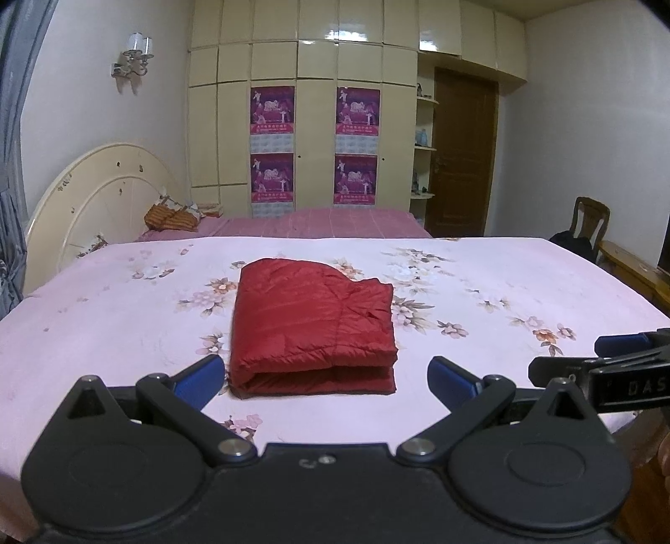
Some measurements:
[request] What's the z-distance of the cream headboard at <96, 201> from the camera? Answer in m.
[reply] 1.21
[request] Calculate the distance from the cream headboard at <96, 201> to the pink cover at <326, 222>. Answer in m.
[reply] 1.50
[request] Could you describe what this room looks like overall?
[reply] This is a bedroom with pale walls, a curved cream headboard and tall cream cupboards with pink and purple posters on them. A surface covered in pale floral fabric fills the foreground, with a puffy red item resting on it. A brown door and a wooden chair are visible toward the right, and black gripper jaws show at the bottom.
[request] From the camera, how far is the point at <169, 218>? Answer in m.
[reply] 1.93
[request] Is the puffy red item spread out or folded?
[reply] The puffy red item is folded into a neat bundle.
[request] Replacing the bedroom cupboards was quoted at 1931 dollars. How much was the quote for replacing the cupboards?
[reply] The quote was 1931 dollars.
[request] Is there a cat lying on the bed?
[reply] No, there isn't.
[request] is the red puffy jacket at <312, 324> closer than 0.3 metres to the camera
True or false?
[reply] false
